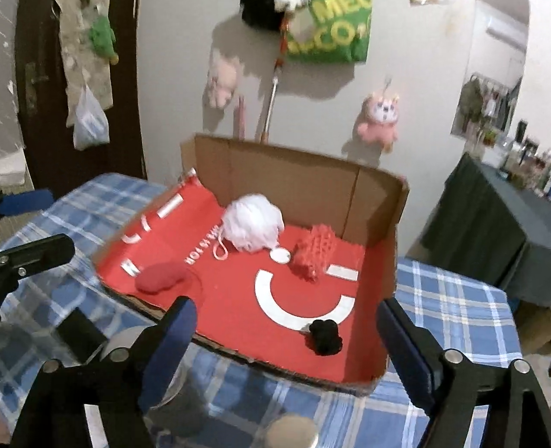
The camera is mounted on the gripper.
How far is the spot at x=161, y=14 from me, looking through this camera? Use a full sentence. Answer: The z-distance from the camera to the spot at x=161, y=14 is 104.8cm.
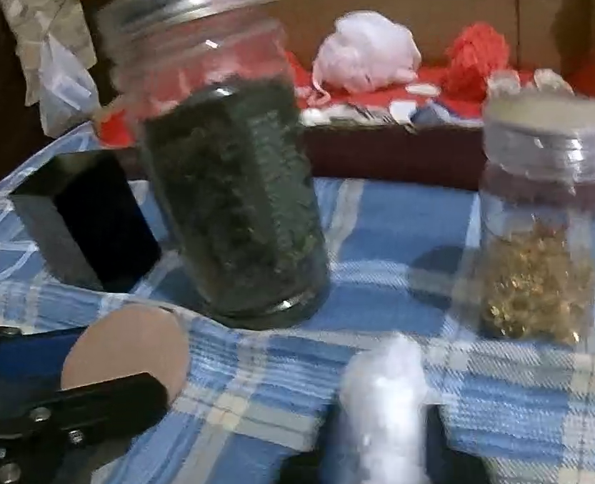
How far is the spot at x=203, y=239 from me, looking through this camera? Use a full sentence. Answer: The z-distance from the camera to the spot at x=203, y=239 is 14.5cm.
